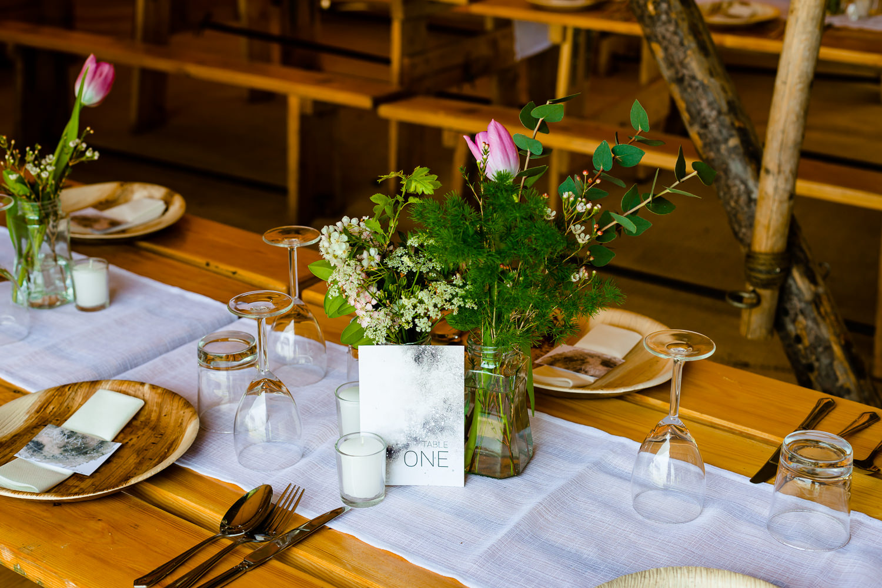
[request] what is distance of the table number card seen at (416,410) to the camera
(A) 1.32 m (B) 1.85 m
[reply] A
[request] what is distance of the second glass vase seen at (495,411) to the camera
(A) 1.33 m (B) 0.90 m
[reply] A
[request] what is distance of the flower bouquet seen at (529,266) to the camera
(A) 0.44 m (B) 0.88 m (C) 0.62 m (D) 1.25 m
[reply] D
